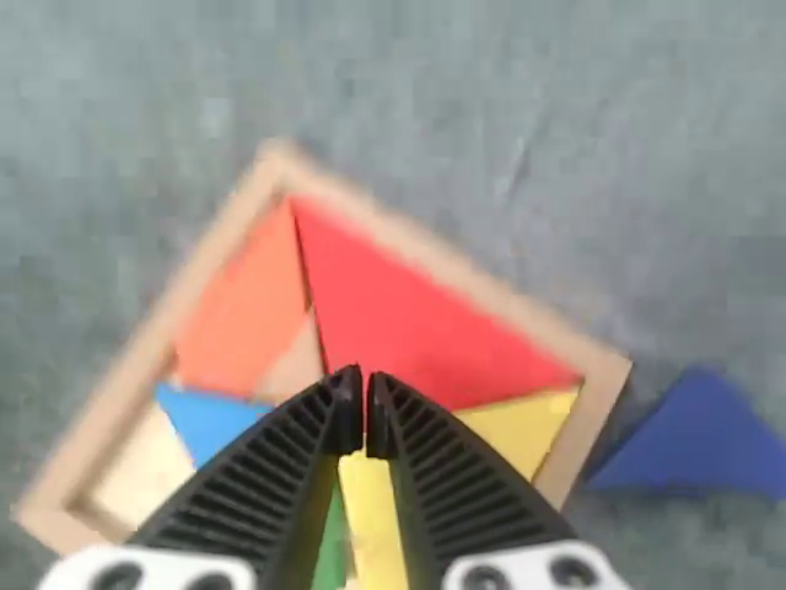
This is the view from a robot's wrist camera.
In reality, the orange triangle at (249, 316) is twenty-nine millimetres wide.
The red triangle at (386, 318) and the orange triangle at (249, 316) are thirty-eight millimetres apart.
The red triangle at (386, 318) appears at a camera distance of one hundred fifty-five millimetres.
